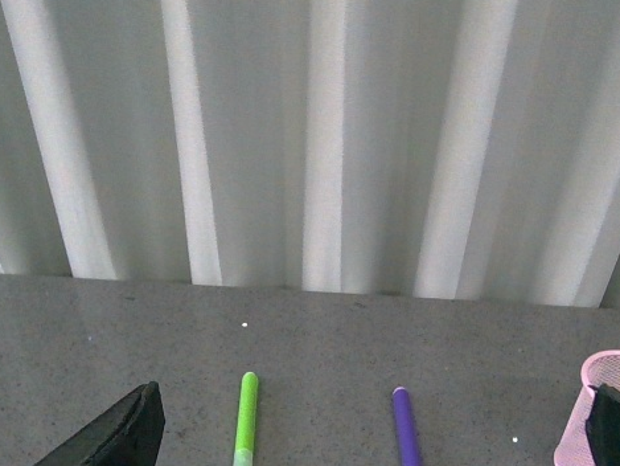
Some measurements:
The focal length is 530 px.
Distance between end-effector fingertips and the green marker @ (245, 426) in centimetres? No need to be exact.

38

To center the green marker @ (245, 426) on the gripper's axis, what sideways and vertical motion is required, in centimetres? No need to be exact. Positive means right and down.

-8, 26

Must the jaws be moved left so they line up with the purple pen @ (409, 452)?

no

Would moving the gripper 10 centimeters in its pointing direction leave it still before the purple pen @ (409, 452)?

yes

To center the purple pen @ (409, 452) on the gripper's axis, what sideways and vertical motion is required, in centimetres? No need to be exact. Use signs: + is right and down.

6, 27

